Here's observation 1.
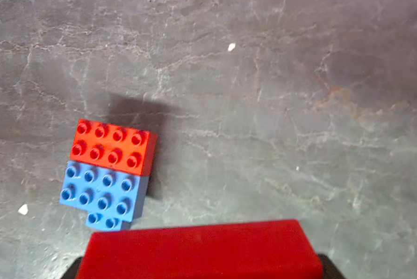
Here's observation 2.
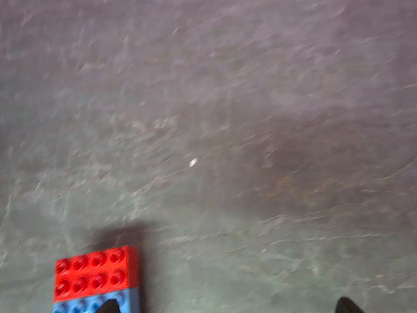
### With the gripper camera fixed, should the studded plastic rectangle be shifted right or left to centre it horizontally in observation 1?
right

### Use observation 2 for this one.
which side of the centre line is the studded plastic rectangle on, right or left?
left

